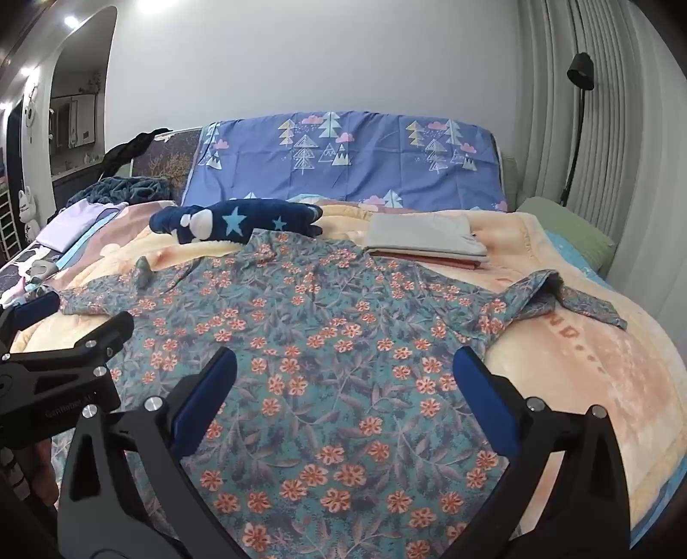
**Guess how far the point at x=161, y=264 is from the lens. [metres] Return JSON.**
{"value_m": 0.393}

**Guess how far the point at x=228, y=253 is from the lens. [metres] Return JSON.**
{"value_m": 0.440}

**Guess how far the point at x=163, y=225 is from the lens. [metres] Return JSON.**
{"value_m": 0.485}

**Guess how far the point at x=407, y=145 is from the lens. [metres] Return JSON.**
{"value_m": 1.070}

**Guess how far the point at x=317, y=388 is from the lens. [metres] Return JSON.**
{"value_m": 0.214}

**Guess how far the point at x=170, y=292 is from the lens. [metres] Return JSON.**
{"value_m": 0.322}

